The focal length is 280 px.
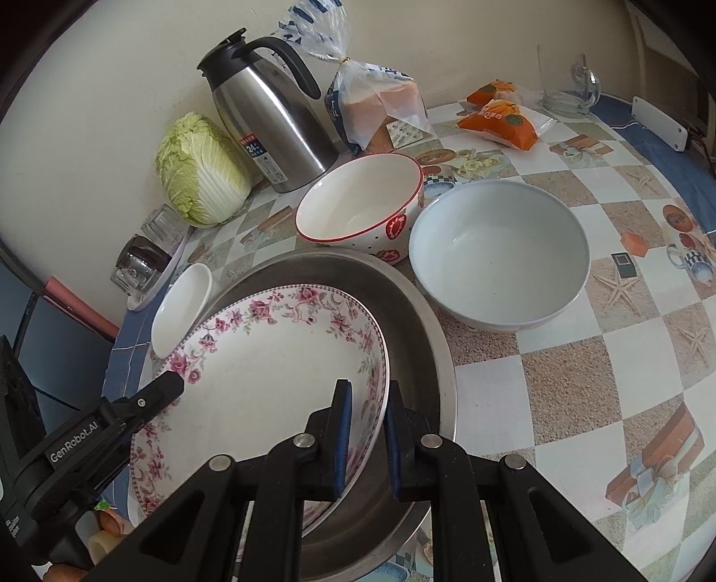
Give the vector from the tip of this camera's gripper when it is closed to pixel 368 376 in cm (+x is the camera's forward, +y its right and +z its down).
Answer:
(0.8, 0.1, -0.6)

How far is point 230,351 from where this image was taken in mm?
192

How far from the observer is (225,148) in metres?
0.35

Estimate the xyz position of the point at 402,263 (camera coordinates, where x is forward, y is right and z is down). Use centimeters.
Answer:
(23.3, 3.4, -4.5)

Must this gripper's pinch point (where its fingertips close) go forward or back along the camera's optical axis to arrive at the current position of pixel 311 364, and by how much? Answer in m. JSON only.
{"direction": "forward", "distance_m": 0.035}

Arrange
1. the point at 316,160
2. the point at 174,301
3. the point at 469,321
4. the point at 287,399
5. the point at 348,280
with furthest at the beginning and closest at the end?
1. the point at 316,160
2. the point at 174,301
3. the point at 348,280
4. the point at 287,399
5. the point at 469,321

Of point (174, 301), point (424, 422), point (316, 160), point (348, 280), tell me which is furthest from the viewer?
point (316, 160)

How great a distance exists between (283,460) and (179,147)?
446 millimetres

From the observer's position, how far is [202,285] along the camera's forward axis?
0.29 metres

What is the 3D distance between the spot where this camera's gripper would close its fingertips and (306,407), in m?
0.04

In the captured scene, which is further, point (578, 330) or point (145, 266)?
point (145, 266)

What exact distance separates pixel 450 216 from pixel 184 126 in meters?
0.42

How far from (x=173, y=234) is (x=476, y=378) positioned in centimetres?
66.8

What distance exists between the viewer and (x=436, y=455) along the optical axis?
7.1cm

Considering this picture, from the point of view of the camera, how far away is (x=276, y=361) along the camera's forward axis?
177 mm

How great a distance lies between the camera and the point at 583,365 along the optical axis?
0.448ft

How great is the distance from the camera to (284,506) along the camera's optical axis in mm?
52

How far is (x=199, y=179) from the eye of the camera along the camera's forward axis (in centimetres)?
34.1

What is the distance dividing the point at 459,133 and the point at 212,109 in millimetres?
446

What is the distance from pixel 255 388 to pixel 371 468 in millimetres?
95

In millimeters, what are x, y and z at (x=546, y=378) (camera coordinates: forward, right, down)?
(145, 118, 40)

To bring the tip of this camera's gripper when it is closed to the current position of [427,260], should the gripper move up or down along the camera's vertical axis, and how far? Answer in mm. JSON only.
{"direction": "up", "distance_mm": 72}

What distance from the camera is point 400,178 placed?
0.742 feet

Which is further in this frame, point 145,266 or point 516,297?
point 145,266

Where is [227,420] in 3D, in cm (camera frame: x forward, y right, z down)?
(16.7, -9.6, 7.4)

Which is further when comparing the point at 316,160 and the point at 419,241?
the point at 316,160

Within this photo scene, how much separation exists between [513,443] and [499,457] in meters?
0.01
